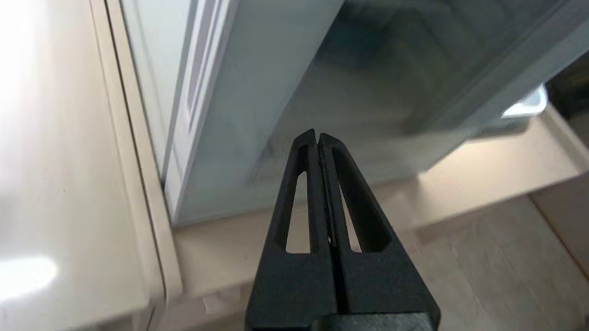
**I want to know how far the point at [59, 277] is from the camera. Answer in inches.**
The distance between the lens and the point at [59, 277] is 12.6in.

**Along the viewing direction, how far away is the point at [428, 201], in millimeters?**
The point at [428, 201] lies at roughly 542mm from the camera.

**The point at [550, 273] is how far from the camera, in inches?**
The point at [550, 273] has a depth from the camera of 68.6in.

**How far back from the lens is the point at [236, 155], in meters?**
Looking through the camera, the point at [236, 155] is about 0.286m away.

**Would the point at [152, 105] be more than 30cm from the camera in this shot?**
Yes

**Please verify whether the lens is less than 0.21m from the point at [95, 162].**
No

